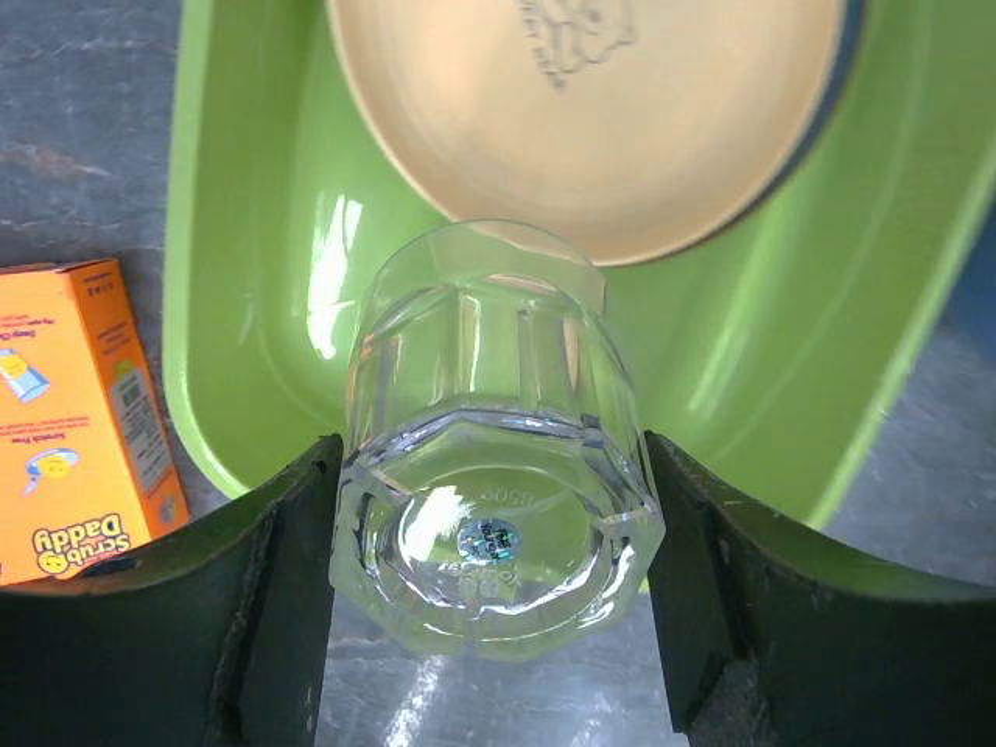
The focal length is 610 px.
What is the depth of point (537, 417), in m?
0.111
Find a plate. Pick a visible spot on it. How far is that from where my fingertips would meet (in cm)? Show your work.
Where the fingertips would meet: at (498, 454), depth ~ 14.9 cm
Plate: at (620, 125), depth ~ 26.1 cm
Forward = object depth - fingertip depth = 26.1 - 14.9 = 11.2 cm
Right of the fingertips ~ 5.1 cm
Down from the fingertips ~ -12.7 cm
Distance = sqrt(forward**2 + right**2 + down**2) = sqrt(11.2**2 + 5.1**2 + (-12.7)**2) = 17.7 cm
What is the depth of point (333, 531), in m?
0.122
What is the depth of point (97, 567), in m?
0.077
